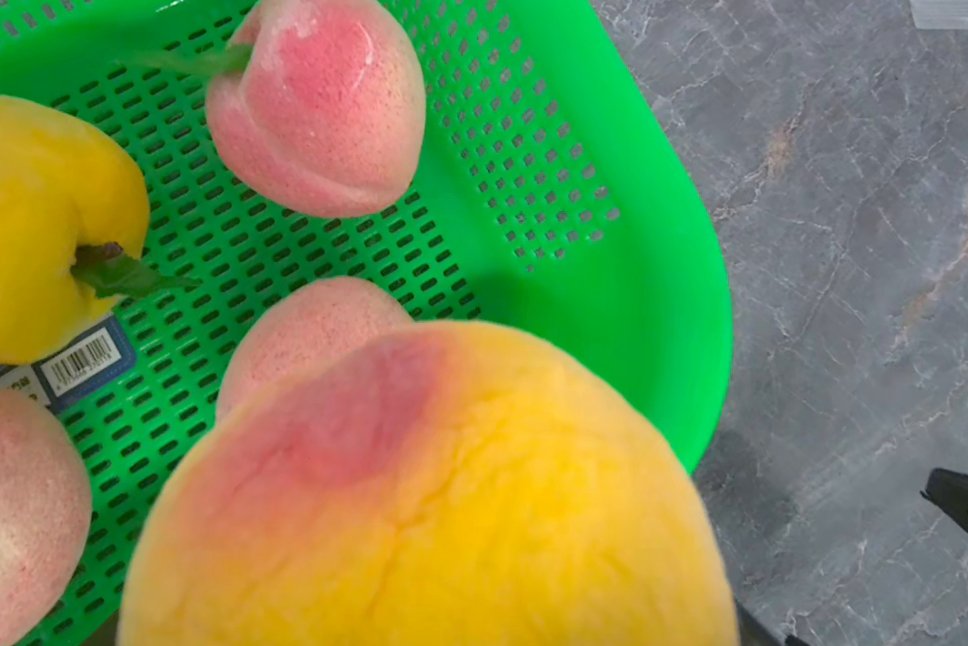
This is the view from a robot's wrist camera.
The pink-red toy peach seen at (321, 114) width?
59 millimetres

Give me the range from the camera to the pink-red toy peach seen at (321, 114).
185 millimetres

